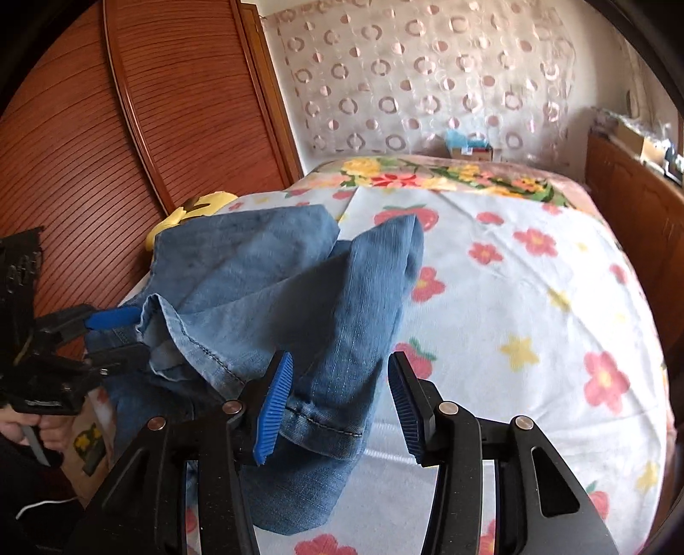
Now find how far the spot at pixel 506,436 is from the spot at pixel 452,124. In centimetres, please. Number only.
Answer: 201.5
Depth estimate for the spot at pixel 487,481, please. In centimetres, please. Number only.
Answer: 11.3
Check: the spot at pixel 452,124 nearer than 100cm to camera? Return a boolean.
Answer: False
Need the closer of the spot at pixel 430,77 and the spot at pixel 431,407 to the camera.
Answer: spot at pixel 431,407
The spot at pixel 431,173 vs the spot at pixel 506,436, which is nearer the lens?
Answer: spot at pixel 506,436
